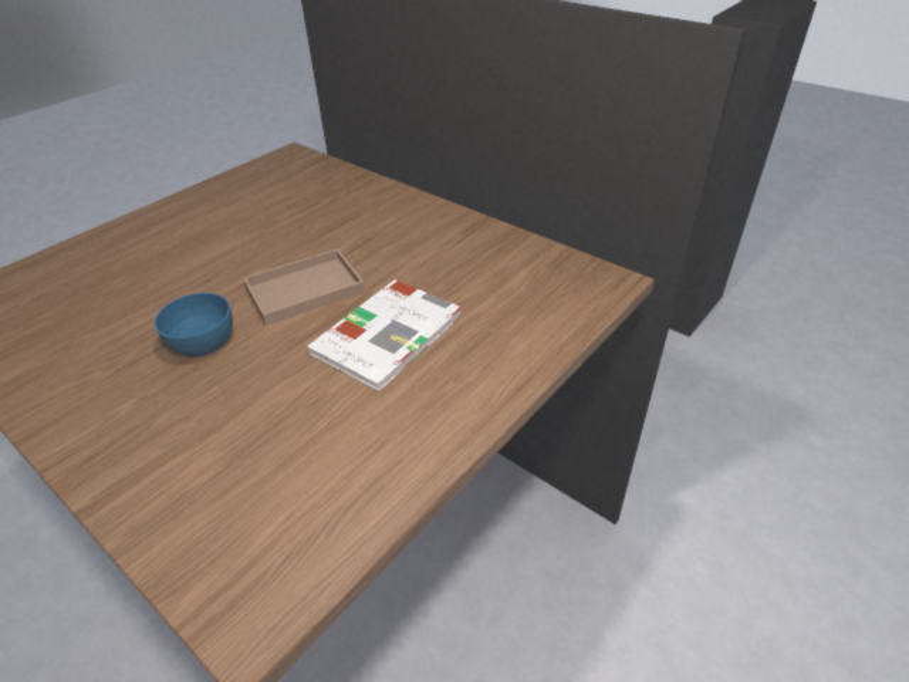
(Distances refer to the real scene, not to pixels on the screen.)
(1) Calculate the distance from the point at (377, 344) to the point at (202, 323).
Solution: 314mm
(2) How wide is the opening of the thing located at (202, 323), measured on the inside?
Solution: 110mm
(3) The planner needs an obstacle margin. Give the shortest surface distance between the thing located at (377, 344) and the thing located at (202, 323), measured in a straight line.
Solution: 131mm
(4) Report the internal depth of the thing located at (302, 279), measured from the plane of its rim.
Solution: 19mm
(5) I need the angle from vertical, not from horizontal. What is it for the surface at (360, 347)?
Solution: 90 degrees
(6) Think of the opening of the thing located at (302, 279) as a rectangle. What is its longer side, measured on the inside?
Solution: 172mm
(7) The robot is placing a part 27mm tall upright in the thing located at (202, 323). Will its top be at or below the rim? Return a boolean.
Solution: True
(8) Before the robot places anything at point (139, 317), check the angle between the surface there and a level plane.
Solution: 0 degrees
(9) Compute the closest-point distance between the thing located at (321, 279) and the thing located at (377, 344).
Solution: 34mm
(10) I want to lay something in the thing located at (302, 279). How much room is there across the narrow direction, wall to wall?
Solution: 117mm
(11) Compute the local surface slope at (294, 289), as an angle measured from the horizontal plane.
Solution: 0 degrees
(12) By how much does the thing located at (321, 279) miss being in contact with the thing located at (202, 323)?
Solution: 45mm
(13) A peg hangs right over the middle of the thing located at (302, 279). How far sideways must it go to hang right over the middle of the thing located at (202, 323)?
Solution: 196mm
